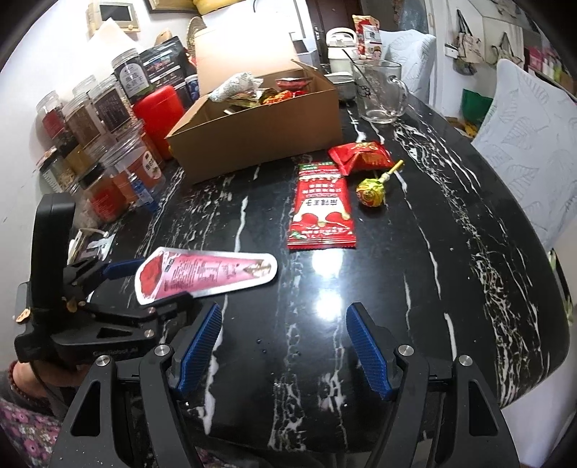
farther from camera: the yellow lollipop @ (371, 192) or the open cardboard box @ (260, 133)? the open cardboard box
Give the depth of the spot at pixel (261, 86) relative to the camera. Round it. 39 cm
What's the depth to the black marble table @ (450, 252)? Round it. 16 cm
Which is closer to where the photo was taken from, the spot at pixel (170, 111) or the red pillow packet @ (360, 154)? the red pillow packet @ (360, 154)
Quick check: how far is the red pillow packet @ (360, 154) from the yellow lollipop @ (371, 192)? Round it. 6 cm
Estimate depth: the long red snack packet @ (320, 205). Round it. 21 cm
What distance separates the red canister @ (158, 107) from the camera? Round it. 32 cm
